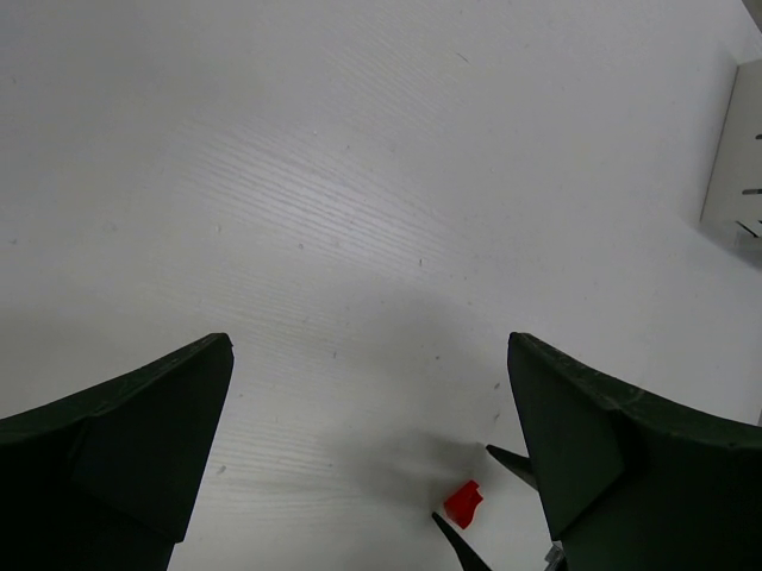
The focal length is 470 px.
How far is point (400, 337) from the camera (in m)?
0.33
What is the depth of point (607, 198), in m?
0.43
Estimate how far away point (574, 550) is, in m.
0.10
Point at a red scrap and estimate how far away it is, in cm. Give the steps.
Pixel: (461, 504)
Edges: (450, 519), (477, 492)
Size in pixels = sqrt((477 - 450)^2 + (519 - 492)^2) = 38 px
Physical size ≈ 3.1 cm
Depth = focal length * physical size / size in pixels = 470 * 3.1 / 38 = 38.3 cm
